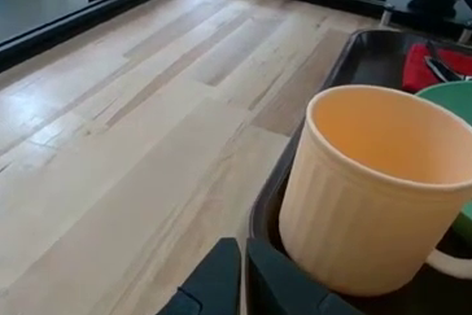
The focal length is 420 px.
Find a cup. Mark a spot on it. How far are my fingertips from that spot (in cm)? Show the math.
Where the fingertips would meet: at (247, 260), depth: about 11.0 cm
Cup: at (380, 191), depth: about 18.0 cm
Forward = object depth - fingertip depth = 18.0 - 11.0 = 7.0 cm
Right of the fingertips: about 6.4 cm
Down from the fingertips: about -1.7 cm
Straight-line distance = sqrt(forward^2 + right^2 + down^2) = sqrt(7.0^2 + 6.4^2 + (-1.7)^2) = 9.6 cm
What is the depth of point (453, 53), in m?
0.50
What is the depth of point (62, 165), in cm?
30.3
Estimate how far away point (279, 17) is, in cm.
59.0
